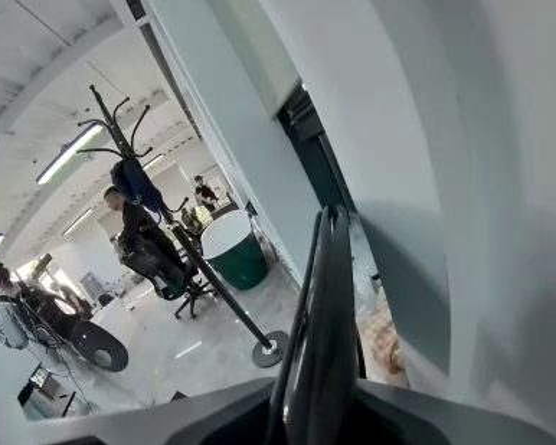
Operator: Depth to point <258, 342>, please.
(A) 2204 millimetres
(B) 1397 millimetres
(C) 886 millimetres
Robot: (B)
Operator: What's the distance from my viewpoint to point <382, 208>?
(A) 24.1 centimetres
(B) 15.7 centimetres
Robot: (B)
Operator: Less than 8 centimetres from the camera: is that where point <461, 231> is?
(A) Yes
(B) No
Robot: (B)
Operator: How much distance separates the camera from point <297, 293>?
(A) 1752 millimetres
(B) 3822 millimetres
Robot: (A)
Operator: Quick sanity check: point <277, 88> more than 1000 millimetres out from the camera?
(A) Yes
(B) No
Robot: (B)
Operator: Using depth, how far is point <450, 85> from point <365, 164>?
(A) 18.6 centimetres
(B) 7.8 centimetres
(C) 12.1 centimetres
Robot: (B)
